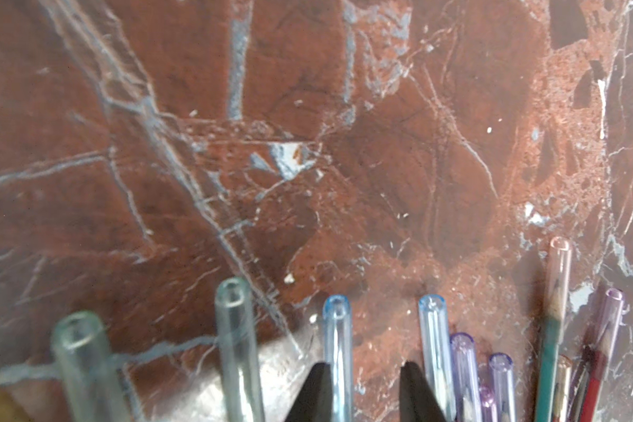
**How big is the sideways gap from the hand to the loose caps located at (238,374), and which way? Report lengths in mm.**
Looks like 35 mm left.

